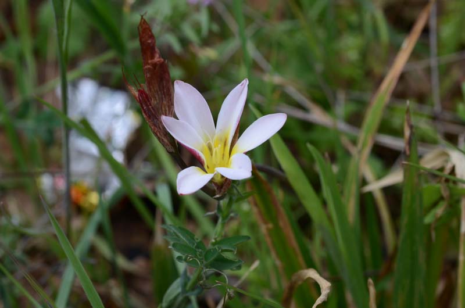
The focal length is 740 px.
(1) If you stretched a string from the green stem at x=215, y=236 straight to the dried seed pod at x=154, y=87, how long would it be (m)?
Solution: Just about 0.057 m.
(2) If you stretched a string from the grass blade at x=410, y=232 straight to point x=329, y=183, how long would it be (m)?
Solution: Just about 0.039 m.
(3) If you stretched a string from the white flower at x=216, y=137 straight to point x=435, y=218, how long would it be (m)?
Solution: Just about 0.114 m.
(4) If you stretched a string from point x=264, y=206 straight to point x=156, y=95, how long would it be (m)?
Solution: Just about 0.085 m.
